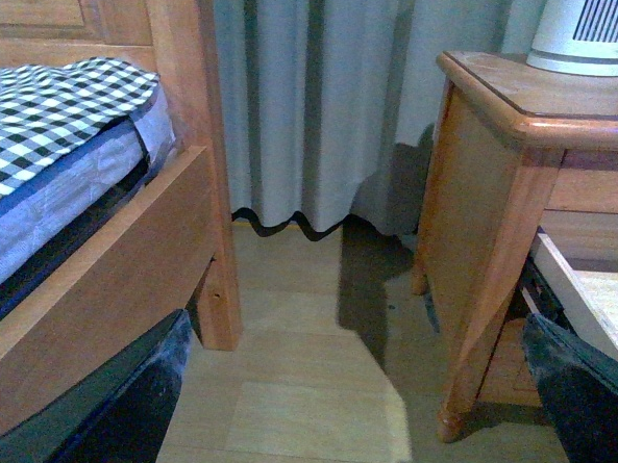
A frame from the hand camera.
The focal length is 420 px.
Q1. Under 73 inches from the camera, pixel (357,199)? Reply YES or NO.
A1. YES.

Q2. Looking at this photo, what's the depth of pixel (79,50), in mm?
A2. 499 millimetres.

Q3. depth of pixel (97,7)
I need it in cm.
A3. 47.6 centimetres.

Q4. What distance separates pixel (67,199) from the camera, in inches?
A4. 12.7 inches.

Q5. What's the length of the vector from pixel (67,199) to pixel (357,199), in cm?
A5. 81.9 centimetres.

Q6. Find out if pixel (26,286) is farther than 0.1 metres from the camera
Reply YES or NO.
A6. YES.

